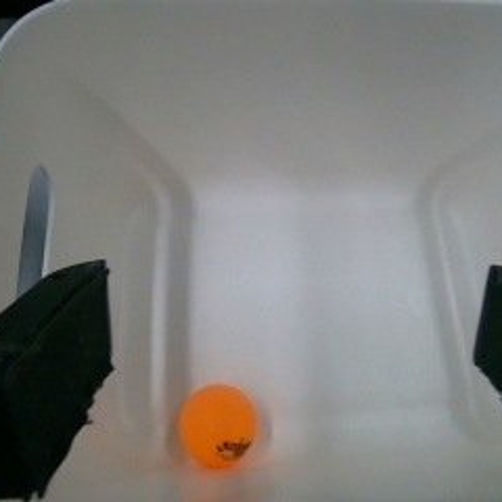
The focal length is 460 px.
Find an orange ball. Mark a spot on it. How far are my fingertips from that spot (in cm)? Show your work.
Where the fingertips would meet: at (284, 277), depth: about 11.2 cm
Orange ball: at (216, 419), depth: about 23.5 cm
Ahead = object depth - fingertip depth = 23.5 - 11.2 = 12.3 cm
Right of the fingertips: about -2.5 cm
Down from the fingertips: about 8.1 cm
Distance = sqrt(ahead^2 + right^2 + down^2) = sqrt(12.3^2 + (-2.5)^2 + 8.1^2) = 14.9 cm
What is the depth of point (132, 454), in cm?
24.6
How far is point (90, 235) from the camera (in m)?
0.235
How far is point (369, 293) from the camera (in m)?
0.289
